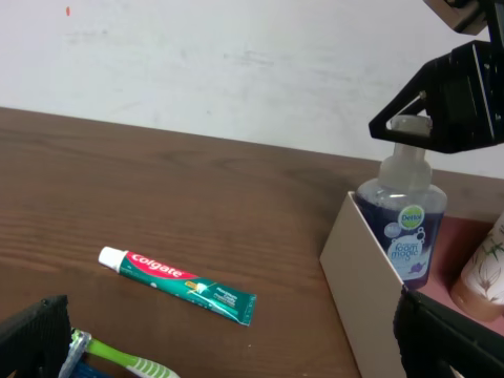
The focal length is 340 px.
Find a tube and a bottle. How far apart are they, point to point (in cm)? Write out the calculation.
Tube: at (229, 302), depth: about 29.6 cm
Bottle: at (402, 203), depth: about 29.1 cm
Difference in the image plane: about 17.2 cm
Depth difference = 29.6 - 29.1 = 0.5 cm
Distance = sqrt(difference in the image plane^2 + depth difference^2) = sqrt(17.2^2 + 0.5^2) = 17.2 cm
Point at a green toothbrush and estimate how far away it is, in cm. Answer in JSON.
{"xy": [133, 361], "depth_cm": 23.8}
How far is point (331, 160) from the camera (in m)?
0.62
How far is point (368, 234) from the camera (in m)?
0.29
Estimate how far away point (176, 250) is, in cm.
35.5
